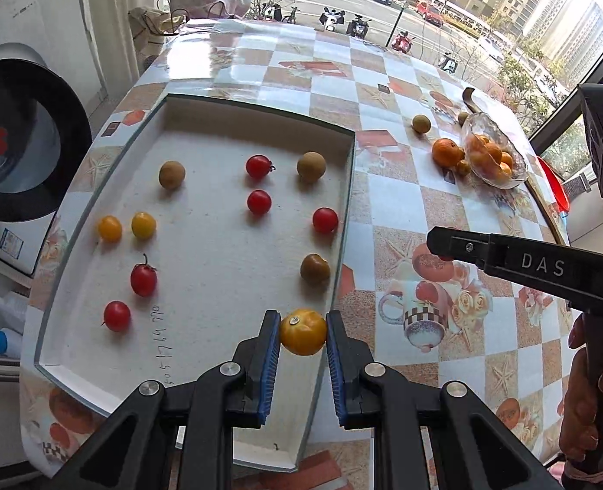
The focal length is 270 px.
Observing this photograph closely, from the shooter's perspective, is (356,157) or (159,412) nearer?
(159,412)

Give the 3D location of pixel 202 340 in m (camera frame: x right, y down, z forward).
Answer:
(-0.072, 0.068, 0.175)

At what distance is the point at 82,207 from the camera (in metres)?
0.20

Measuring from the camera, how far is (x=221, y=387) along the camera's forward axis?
6.7 cm

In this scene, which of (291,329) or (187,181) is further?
(187,181)

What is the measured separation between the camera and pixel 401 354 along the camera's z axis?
0.20m

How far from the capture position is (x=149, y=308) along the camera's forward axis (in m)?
0.18

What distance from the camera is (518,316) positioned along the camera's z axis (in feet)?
0.77

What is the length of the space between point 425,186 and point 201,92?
0.980 ft

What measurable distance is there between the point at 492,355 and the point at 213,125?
0.39 m

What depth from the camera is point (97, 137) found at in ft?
0.78

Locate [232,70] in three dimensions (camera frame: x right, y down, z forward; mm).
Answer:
(-99, -250, 315)

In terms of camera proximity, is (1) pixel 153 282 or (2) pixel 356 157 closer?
(1) pixel 153 282

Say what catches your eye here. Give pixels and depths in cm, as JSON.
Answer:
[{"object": "yellow tomato", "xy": [303, 331], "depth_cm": 11.1}, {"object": "white tray", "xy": [83, 300], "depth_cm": 16.6}]

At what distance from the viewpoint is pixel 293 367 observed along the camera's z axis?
18.1 centimetres

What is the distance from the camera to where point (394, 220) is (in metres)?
0.25

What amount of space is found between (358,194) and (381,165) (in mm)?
57

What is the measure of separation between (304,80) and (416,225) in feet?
0.81
